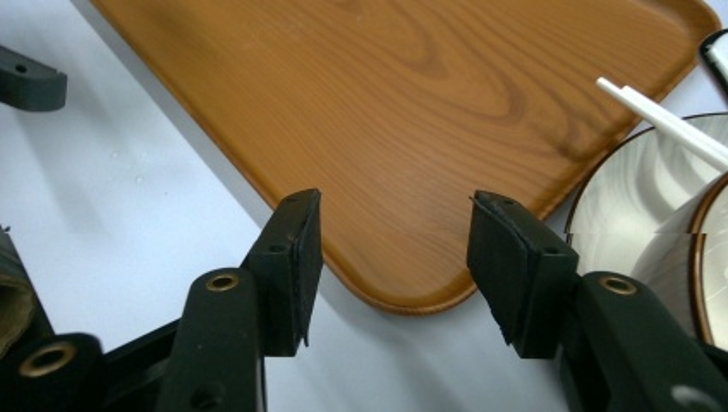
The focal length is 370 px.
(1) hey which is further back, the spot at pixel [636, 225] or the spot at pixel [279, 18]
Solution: The spot at pixel [279, 18]
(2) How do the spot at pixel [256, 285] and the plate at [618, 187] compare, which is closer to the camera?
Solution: The spot at pixel [256, 285]
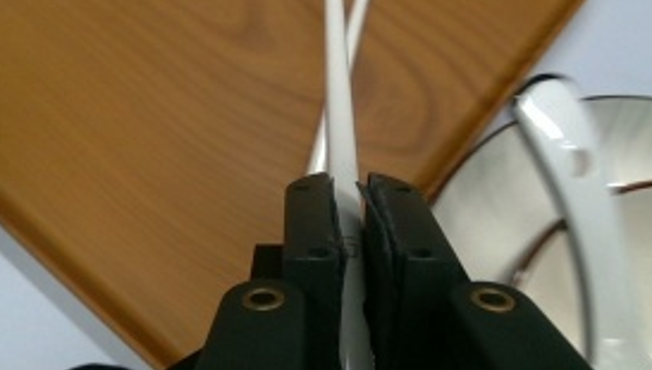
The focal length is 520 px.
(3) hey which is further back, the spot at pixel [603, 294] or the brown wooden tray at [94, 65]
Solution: The brown wooden tray at [94, 65]
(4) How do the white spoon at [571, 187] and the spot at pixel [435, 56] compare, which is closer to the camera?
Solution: The white spoon at [571, 187]
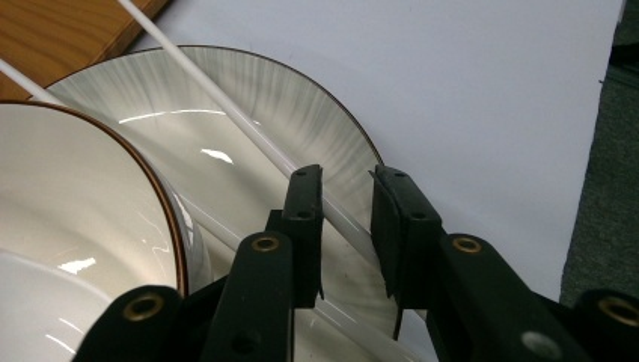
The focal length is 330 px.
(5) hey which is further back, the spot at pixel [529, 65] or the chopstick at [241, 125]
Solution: The spot at pixel [529, 65]
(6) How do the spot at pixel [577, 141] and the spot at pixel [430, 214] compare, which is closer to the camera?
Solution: The spot at pixel [430, 214]
